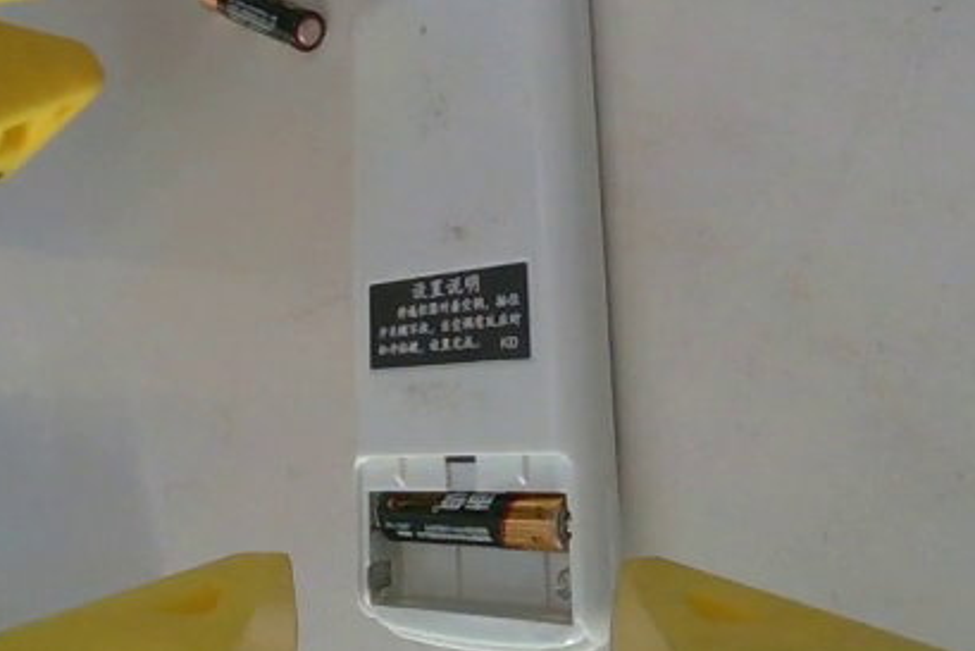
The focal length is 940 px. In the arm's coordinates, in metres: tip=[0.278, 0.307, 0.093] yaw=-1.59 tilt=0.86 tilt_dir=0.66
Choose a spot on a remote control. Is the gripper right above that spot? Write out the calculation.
Remote control: pixel (482, 170)
Going straight down, the gripper lands at: (731, 528)
Offset right in the picture ~ -0.037 m
Offset up in the picture ~ 0.064 m
Picture right, in the arm's axes = (cos(yaw), sin(yaw)) = (cos(-1.59), sin(-1.59)) = (-0.019, -1.000)
Picture up, in the arm's axes = (-sin(yaw), cos(yaw)) = (1.000, -0.019)
Move = offset right * picture right + offset up * picture up = -0.037 * (-0.019, -1.000) + 0.064 * (1.000, -0.019) = (0.065, 0.036) m
New position = tip + move = (0.278, 0.307) + (0.065, 0.036) = (0.343, 0.343) m
Distance to move = sqrt(0.065**2 + 0.036**2) = 0.074 m
Lined up (within 0.02 m)? 0.074 >= 0.02, so no
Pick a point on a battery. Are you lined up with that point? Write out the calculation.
Battery: pixel (470, 518)
Going straight down, the gripper lands at: (731, 528)
Offset right in the picture ~ -0.042 m
Offset up in the picture ~ 0.001 m
Picture right, in the arm's axes = (cos(yaw), sin(yaw)) = (cos(-1.59), sin(-1.59)) = (-0.019, -1.000)
Picture up, in the arm's axes = (-sin(yaw), cos(yaw)) = (1.000, -0.019)
Move = offset right * picture right + offset up * picture up = -0.042 * (-0.019, -1.000) + 0.001 * (1.000, -0.019) = (0.002, 0.042) m
New position = tip + move = (0.278, 0.307) + (0.002, 0.042) = (0.280, 0.349) m
Distance to move = sqrt(0.002**2 + 0.042**2) = 0.042 m
Lined up (within 0.02 m)? 0.042 >= 0.02, so no
